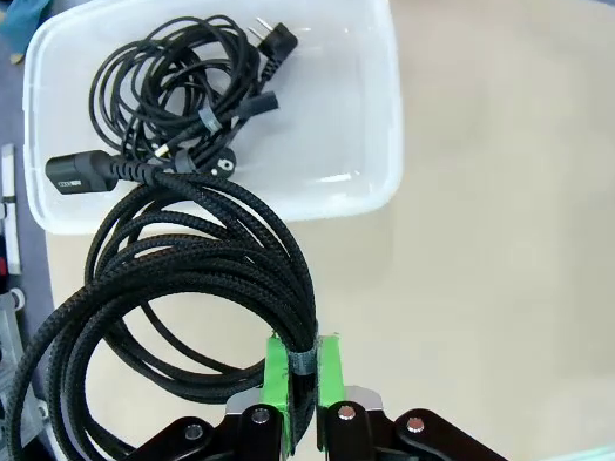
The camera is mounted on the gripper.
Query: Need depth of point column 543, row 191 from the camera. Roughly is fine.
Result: 42 cm.
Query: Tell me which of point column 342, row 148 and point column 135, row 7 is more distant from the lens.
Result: Point column 342, row 148.
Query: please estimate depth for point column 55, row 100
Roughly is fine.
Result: 37 cm.
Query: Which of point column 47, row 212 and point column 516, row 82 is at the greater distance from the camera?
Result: Point column 516, row 82.
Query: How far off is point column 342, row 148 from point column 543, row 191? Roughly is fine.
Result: 23 cm.
